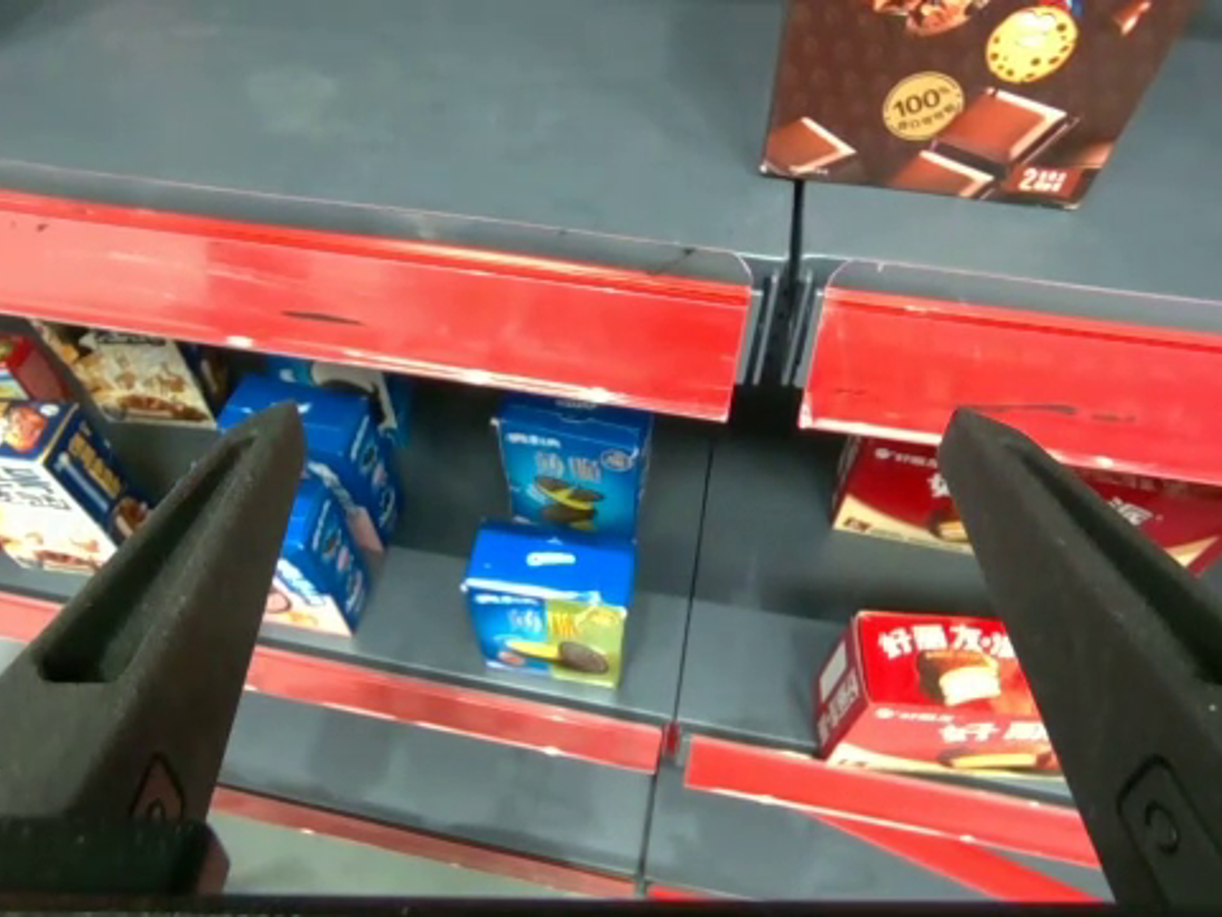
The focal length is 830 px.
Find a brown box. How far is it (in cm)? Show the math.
Position in the image: (948, 98)
Opposite edges: (775, 104), (1139, 104)
Size in the image = 1139 - 775 = 364 px
Physical size ≈ 8.7 cm
Distance from the camera = focal length * physical size / size in the image = 830 * 8.7 / 364 = 19.8 cm
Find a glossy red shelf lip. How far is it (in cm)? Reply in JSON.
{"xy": [1215, 408], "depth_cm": 21.3}
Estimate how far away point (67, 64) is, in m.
0.296
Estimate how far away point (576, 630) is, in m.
0.511
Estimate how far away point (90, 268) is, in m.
0.262
